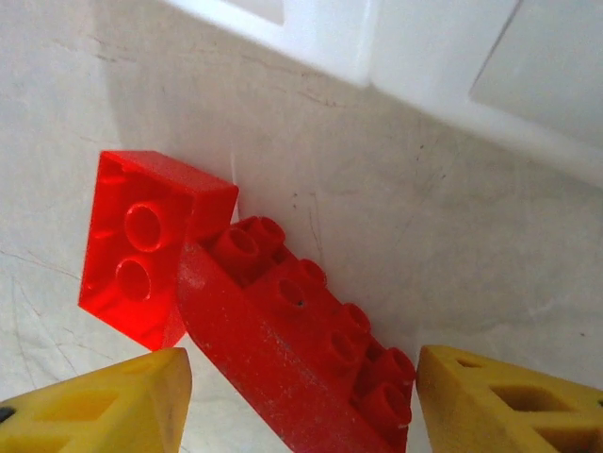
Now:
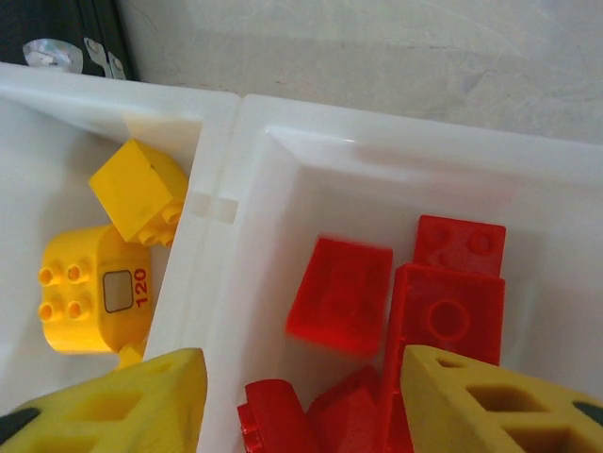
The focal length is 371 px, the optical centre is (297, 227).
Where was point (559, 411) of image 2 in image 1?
on the gripper
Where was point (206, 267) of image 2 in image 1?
out of view
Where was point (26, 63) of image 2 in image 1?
out of view
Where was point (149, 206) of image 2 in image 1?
out of view
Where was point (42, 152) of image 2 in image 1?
out of view
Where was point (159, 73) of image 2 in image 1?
out of view
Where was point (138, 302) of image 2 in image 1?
out of view
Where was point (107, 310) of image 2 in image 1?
out of view
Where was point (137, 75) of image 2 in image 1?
out of view
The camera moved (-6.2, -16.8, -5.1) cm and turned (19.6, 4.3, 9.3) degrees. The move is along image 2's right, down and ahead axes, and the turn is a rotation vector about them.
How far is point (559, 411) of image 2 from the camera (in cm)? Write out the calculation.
Match in image 1: it moves with the camera, so can't triangulate
Depth by eye ≈ 6.0 cm
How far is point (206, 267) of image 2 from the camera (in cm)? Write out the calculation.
Match in image 1: out of view, so can't triangulate
Depth by eye ≈ 10.8 cm
